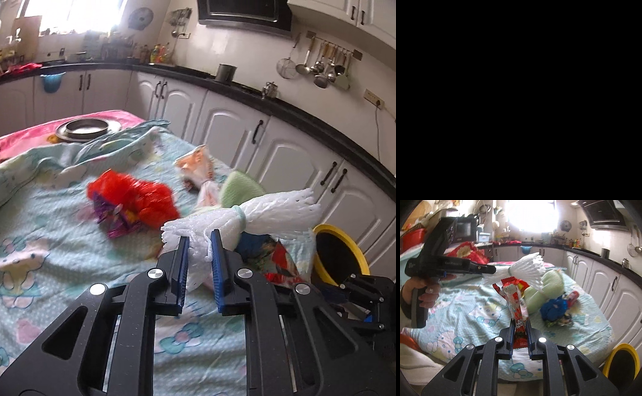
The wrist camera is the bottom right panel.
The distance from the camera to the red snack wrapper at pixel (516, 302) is 11 cm.
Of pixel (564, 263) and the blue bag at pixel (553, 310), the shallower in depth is the blue bag at pixel (553, 310).
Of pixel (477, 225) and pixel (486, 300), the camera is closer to pixel (486, 300).
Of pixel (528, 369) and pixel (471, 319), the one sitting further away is pixel (471, 319).
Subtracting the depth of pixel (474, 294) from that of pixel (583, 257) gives 55 cm.
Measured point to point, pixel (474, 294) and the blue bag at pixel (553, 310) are 28 cm apart.
